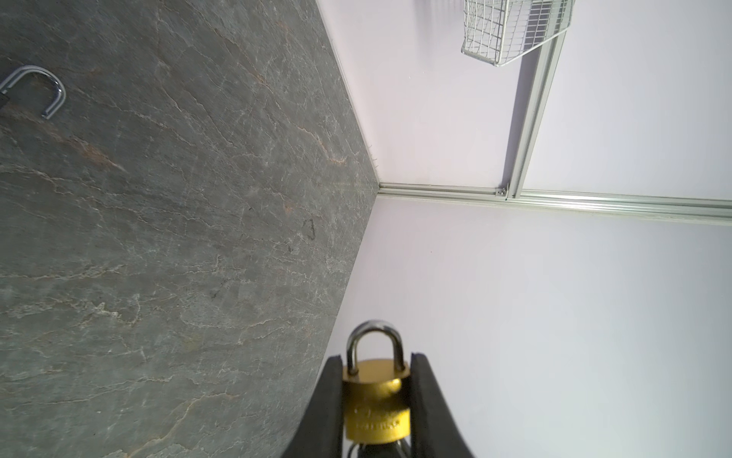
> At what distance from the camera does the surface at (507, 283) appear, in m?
The depth is 0.635 metres.
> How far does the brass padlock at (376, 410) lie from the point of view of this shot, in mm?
It's 71 millimetres away.
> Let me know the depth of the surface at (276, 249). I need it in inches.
It's 16.5 inches away.
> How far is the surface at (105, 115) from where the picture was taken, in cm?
21.5 centimetres, roughly.
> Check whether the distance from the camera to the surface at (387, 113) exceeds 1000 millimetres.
no
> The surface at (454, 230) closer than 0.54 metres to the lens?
no
